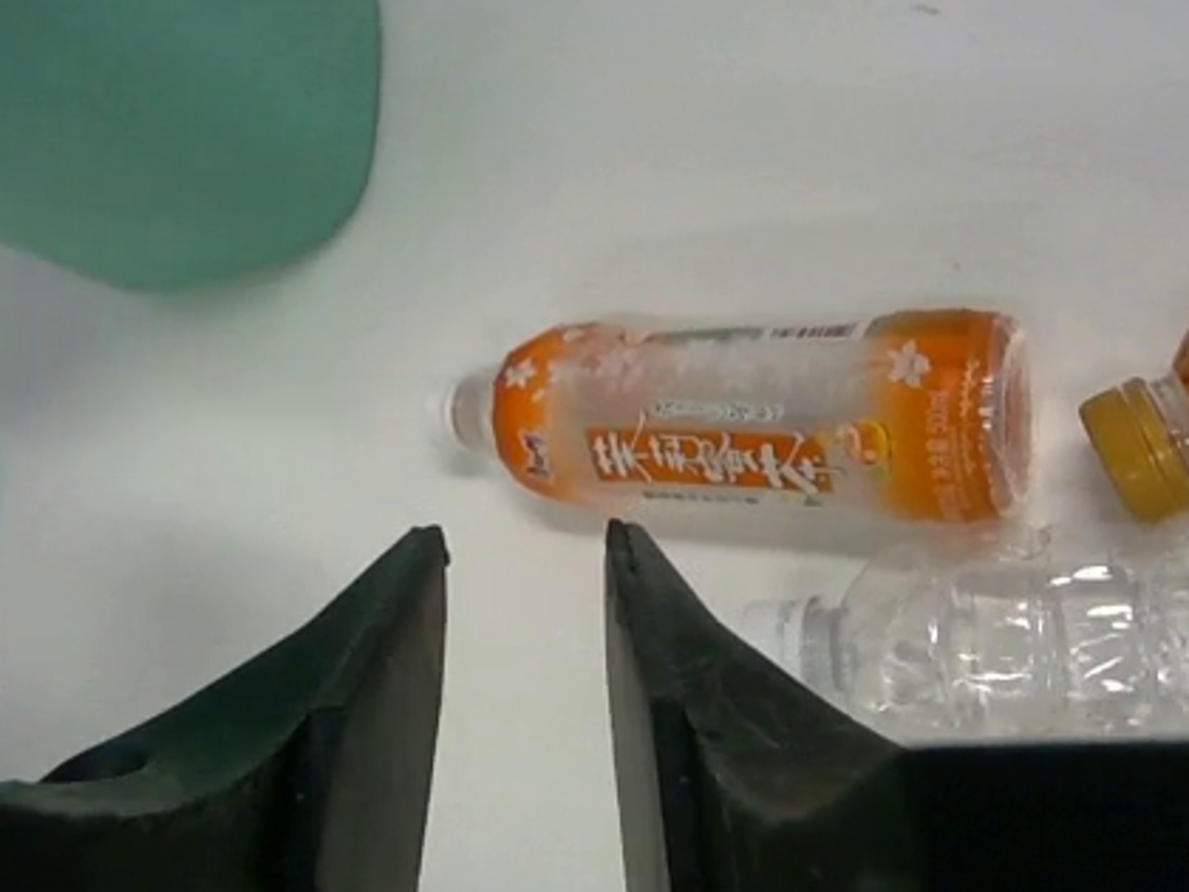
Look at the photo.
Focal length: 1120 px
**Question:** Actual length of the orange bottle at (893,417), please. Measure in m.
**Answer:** 0.210 m

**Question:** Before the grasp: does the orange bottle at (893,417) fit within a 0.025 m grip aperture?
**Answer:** No

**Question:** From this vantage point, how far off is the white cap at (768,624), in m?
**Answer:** 0.335 m

